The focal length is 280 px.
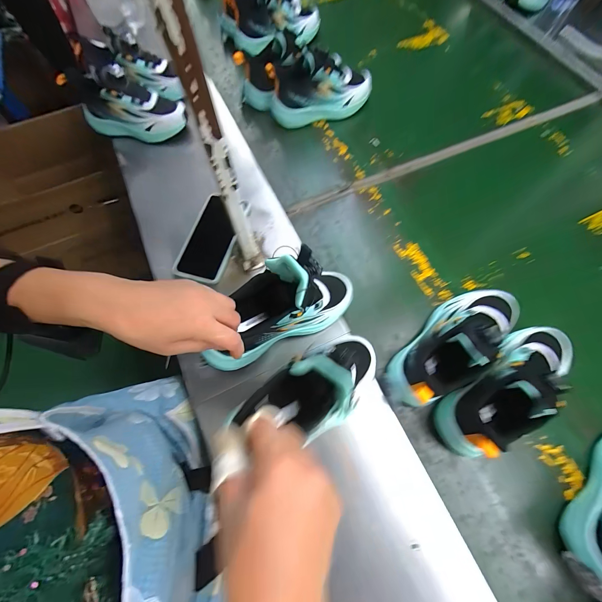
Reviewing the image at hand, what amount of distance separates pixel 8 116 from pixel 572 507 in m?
1.817

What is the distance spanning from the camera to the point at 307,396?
29.0 cm

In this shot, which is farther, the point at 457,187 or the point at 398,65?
the point at 398,65

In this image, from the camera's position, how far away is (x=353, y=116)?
605mm

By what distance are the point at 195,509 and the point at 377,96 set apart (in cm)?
100.0

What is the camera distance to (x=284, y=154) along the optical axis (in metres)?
0.574

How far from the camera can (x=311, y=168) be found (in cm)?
55.9

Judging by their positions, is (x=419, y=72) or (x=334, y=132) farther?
(x=419, y=72)

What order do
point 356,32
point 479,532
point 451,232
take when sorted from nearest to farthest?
point 479,532 → point 451,232 → point 356,32

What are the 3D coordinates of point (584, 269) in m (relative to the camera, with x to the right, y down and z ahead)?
(0.485, -0.055, 0.474)

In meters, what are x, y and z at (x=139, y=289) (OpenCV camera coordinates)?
(-0.144, -0.010, 0.247)

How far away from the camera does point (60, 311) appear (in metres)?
0.219

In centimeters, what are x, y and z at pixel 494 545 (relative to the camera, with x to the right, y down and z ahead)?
(23.1, 29.4, 33.2)

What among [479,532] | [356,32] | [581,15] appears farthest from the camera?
[581,15]

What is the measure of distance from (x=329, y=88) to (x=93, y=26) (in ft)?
2.084

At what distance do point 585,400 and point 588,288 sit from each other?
0.606ft

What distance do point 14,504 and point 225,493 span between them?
10.7cm

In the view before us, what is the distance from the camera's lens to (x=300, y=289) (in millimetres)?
282

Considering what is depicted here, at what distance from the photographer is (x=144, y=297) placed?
24.2 cm

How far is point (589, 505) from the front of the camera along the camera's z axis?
32.4 centimetres

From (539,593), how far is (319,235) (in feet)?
1.785

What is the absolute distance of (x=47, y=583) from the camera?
13.3 centimetres
